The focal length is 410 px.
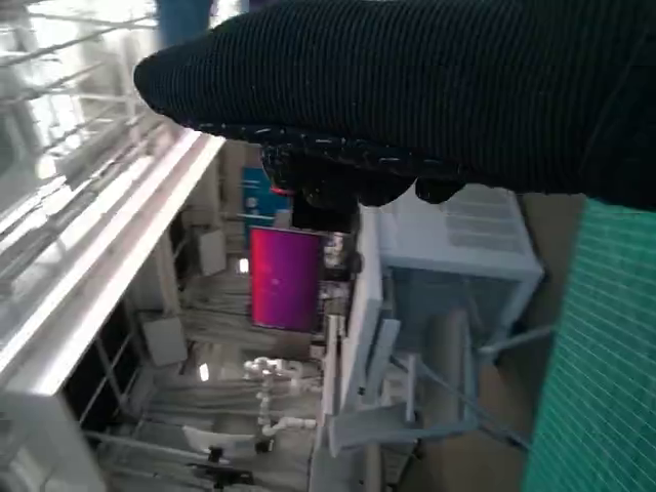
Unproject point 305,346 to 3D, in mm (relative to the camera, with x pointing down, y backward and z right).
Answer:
(921, -3710, -188)

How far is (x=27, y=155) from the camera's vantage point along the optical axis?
287.7 centimetres

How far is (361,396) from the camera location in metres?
1.697

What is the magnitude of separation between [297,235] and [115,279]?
229.1cm

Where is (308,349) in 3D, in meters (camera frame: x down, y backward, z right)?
(0.936, -3.694, -0.168)

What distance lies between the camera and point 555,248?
1559 millimetres

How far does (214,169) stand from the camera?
17.178 ft

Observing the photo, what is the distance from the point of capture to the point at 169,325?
161.45 inches

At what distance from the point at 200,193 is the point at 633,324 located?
18.016 feet

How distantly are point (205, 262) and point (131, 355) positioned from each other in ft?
5.718

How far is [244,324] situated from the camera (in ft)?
17.789

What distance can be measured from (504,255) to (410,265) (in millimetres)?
393

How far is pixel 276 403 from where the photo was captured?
166.00 inches

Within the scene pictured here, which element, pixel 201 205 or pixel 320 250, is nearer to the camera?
pixel 320 250

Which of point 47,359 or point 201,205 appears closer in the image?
point 47,359

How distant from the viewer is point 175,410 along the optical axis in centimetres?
435.3

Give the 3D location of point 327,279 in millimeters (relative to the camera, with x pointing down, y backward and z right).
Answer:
(165, -1961, 3)

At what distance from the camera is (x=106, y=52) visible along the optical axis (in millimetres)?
3797

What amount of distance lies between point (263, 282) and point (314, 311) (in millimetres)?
281

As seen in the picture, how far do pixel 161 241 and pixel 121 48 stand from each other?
186.8 cm

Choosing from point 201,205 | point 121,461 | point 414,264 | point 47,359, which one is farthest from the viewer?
point 201,205

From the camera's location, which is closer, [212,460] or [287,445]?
[212,460]

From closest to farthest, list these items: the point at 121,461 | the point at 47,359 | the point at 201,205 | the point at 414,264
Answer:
the point at 414,264 < the point at 47,359 < the point at 121,461 < the point at 201,205
